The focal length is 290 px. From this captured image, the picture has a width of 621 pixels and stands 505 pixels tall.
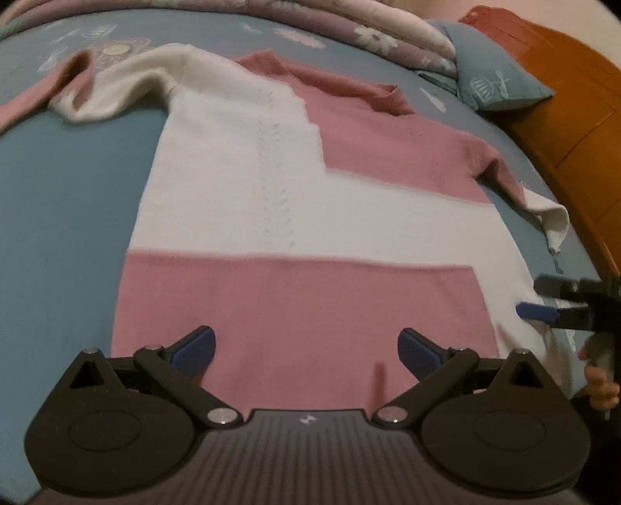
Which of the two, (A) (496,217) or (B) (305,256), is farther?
(A) (496,217)

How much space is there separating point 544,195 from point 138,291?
0.974 m

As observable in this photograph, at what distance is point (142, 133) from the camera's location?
0.704 feet

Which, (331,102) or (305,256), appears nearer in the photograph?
(305,256)

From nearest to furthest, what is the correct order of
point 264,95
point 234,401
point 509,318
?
point 234,401 → point 509,318 → point 264,95

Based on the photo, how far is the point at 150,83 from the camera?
22.2cm

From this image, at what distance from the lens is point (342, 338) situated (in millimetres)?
171

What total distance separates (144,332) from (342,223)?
161mm

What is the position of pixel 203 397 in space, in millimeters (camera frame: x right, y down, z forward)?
(-27, 35, 67)

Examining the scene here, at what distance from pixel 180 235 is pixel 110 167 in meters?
0.099

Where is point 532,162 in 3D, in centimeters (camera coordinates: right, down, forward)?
(84.8, -37.7, 79.2)

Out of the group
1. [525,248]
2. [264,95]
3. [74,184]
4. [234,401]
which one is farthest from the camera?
[525,248]

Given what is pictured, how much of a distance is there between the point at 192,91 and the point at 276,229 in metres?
0.183

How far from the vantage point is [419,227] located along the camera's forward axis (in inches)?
10.35

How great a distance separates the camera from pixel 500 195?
1.380 ft

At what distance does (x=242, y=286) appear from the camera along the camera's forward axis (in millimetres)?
167

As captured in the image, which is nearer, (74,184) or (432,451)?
(432,451)

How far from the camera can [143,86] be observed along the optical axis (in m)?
0.220

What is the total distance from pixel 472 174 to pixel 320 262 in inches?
12.82

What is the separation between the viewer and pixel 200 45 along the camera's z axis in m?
0.388

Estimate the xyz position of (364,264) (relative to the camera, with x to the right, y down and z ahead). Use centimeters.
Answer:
(4.2, 0.1, 20.9)

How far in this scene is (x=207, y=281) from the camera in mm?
161

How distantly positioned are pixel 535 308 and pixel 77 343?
1.302ft
